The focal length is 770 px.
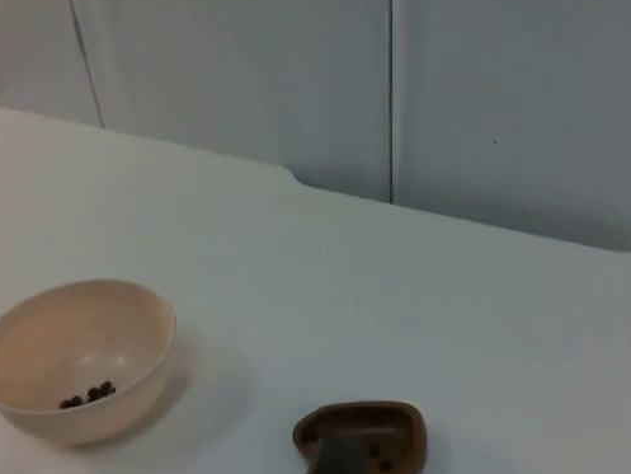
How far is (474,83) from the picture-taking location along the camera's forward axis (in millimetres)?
731

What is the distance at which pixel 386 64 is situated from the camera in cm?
76.0

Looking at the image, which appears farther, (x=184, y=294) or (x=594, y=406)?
(x=184, y=294)

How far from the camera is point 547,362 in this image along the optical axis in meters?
0.61

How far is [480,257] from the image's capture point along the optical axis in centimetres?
73.4

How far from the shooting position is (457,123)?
30.08 inches

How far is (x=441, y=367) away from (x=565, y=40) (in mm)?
299

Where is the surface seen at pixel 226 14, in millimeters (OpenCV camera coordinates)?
(-91, -228, 812)

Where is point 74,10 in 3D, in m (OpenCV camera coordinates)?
(-0.274, -0.257, 0.903)

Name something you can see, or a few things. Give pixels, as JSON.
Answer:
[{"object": "brown cup", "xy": [366, 444]}]

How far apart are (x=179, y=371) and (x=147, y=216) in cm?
24.8

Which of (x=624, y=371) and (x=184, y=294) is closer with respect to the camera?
(x=624, y=371)

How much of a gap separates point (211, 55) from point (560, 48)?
367 millimetres

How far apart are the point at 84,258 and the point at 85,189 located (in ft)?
0.45

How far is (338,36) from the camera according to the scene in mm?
767

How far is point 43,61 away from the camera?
3.200 ft

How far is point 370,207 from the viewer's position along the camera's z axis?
2.678 ft
